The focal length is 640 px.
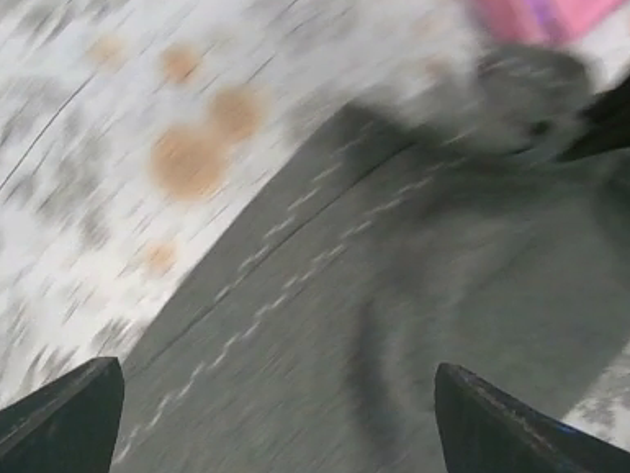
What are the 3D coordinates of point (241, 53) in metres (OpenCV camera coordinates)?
(-0.041, -0.100, 0.362)

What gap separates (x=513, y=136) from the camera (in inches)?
13.76

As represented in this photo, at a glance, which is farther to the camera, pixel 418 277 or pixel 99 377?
pixel 418 277

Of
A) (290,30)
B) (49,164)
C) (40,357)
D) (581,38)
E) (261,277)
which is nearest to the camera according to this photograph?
(40,357)

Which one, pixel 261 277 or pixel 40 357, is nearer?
pixel 40 357

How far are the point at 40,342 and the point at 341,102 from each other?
21.3cm

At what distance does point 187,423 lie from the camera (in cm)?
30.3

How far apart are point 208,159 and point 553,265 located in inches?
9.42

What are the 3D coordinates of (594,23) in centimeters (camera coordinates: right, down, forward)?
(20.2, -15.3, 49.0)

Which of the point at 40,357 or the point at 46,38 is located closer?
the point at 40,357

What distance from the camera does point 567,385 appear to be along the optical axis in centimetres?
41.4

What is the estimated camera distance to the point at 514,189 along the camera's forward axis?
410 millimetres

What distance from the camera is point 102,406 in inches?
5.21

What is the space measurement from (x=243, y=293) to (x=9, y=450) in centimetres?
24.4

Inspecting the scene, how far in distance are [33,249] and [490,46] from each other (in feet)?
1.045

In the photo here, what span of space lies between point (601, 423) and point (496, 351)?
0.099 meters

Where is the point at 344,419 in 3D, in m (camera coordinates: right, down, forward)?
(0.016, 0.099, 0.339)

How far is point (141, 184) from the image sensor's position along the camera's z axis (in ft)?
1.054

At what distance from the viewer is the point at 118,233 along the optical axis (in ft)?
1.019

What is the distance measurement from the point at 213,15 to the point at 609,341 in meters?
0.328

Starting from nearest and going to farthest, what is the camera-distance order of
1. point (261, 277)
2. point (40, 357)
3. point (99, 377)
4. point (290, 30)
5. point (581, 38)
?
point (99, 377)
point (40, 357)
point (261, 277)
point (290, 30)
point (581, 38)

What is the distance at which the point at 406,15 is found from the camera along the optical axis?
1.375ft

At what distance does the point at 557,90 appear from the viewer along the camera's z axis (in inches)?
13.21
